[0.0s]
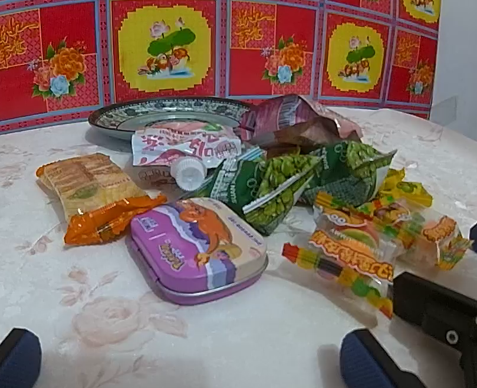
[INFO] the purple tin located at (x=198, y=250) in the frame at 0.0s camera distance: 14 centimetres
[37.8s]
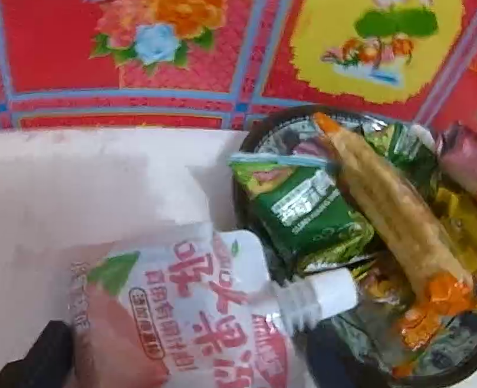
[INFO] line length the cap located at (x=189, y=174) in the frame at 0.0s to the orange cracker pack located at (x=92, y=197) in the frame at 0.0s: 5 centimetres
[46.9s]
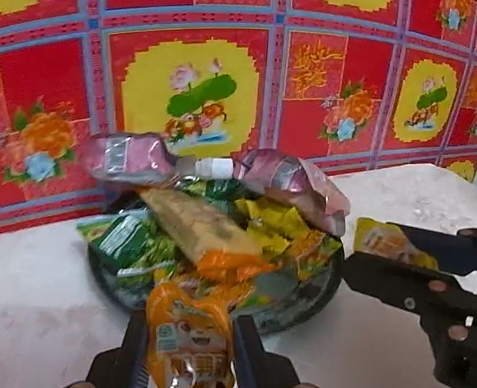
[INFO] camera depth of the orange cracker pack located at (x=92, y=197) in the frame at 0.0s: 16 centimetres
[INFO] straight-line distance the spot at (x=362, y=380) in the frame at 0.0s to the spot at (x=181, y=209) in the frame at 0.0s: 11 centimetres
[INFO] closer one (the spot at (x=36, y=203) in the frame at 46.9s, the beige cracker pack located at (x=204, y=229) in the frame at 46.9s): the beige cracker pack located at (x=204, y=229) in the frame at 46.9s
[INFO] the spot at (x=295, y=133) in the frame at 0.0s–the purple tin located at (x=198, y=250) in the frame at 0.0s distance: 11 centimetres
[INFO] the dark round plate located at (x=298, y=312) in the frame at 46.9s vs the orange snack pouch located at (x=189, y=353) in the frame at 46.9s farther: the dark round plate
